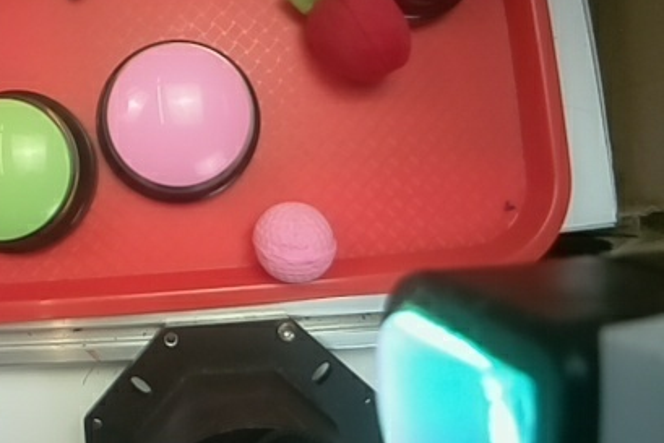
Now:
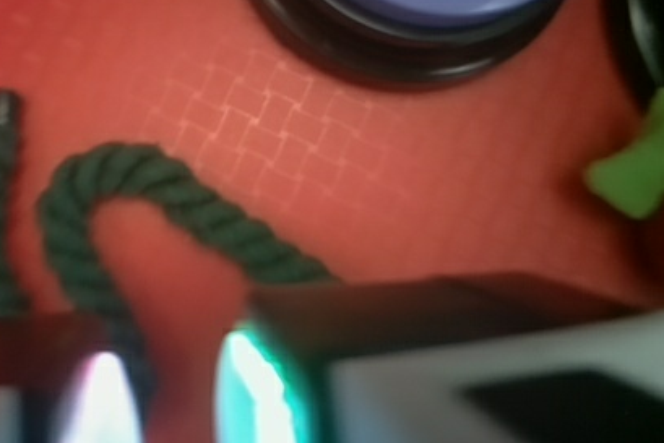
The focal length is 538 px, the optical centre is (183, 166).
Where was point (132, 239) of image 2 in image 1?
out of view
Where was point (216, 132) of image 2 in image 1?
out of view
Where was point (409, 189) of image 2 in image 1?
out of view
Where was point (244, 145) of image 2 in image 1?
out of view
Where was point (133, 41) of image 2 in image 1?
out of view
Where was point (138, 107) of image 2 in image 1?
out of view
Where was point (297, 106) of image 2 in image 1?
out of view
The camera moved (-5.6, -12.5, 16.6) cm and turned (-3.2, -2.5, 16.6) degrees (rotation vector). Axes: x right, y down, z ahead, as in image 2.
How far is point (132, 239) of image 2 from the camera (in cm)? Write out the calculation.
In image 1: out of view, so can't triangulate
Estimated depth ≈ 13.2 cm
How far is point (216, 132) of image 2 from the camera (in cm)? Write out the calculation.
In image 1: out of view, so can't triangulate
Estimated depth ≈ 13.2 cm
